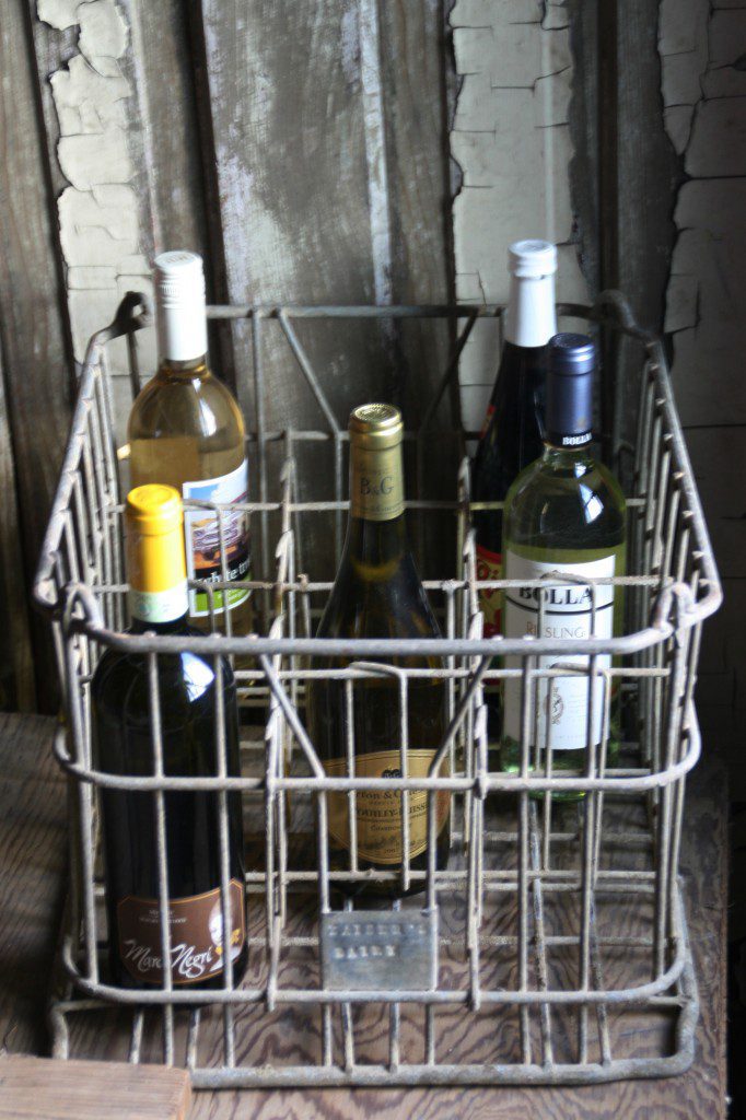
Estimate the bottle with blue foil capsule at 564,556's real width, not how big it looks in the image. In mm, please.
~68 millimetres
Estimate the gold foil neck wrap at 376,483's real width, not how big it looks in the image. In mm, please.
~28 millimetres
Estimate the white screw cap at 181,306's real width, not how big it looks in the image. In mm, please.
~28 millimetres
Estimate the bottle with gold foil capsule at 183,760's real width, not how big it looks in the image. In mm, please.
~71 millimetres
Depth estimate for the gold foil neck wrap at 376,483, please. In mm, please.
~1093 millimetres
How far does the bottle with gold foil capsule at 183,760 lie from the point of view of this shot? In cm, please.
~111.4 centimetres
